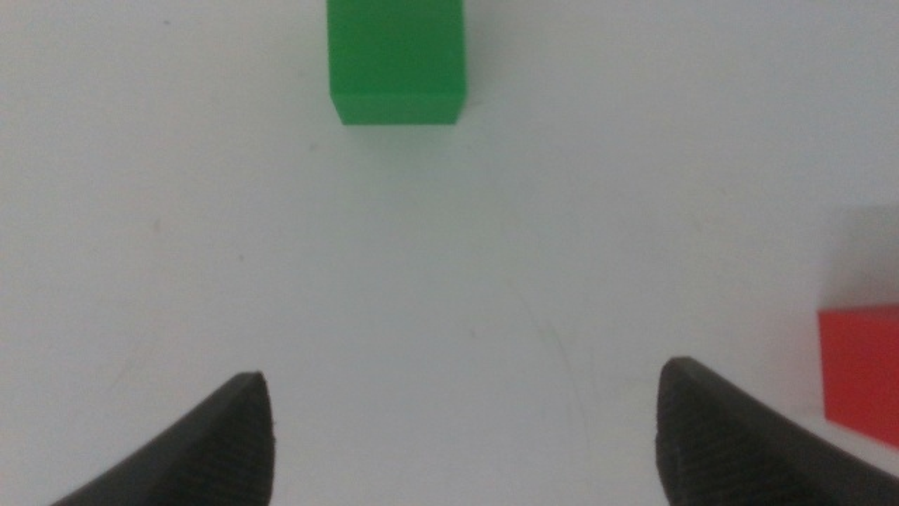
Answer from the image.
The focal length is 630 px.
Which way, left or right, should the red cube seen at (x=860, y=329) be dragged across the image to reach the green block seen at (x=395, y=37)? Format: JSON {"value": "left"}
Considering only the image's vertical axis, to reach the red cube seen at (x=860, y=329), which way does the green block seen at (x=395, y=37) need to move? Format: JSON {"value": "down"}
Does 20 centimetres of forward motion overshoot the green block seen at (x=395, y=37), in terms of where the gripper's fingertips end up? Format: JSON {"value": true}
